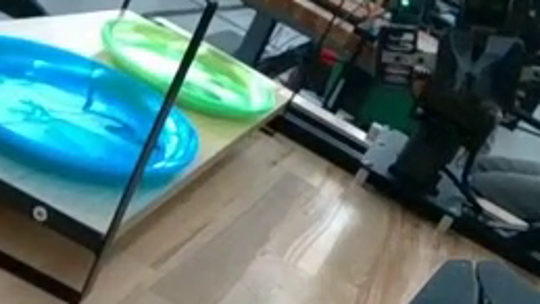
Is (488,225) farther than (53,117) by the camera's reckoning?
Yes

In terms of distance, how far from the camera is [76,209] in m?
0.383

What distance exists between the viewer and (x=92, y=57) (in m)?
0.573

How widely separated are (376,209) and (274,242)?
7.65 inches

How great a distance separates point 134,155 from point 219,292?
10.3 centimetres

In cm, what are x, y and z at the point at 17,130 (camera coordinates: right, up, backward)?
(-13.6, 1.2, -41.4)

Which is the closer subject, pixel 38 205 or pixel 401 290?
pixel 38 205

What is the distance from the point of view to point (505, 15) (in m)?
0.566

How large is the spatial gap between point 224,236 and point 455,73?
0.234 metres

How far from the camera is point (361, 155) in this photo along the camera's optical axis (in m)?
0.777

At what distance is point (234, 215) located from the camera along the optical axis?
556 mm

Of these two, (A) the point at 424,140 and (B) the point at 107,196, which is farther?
(A) the point at 424,140

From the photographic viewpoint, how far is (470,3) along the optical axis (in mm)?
574

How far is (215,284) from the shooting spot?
0.461m

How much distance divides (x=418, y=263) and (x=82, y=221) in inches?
13.80

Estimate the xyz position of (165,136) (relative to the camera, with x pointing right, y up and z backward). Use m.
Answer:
(-0.067, 0.010, -0.483)

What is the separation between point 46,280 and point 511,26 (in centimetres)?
42.1

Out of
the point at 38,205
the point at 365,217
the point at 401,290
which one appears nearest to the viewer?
the point at 38,205

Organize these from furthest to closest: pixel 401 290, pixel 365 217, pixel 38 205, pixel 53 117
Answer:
pixel 365 217 > pixel 401 290 > pixel 53 117 > pixel 38 205

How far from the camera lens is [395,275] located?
0.585 meters

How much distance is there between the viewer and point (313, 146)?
2.550 ft

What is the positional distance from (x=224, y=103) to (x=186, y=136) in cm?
12.7

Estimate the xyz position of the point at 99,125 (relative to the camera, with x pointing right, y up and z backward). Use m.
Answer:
(-0.105, 0.016, -0.464)
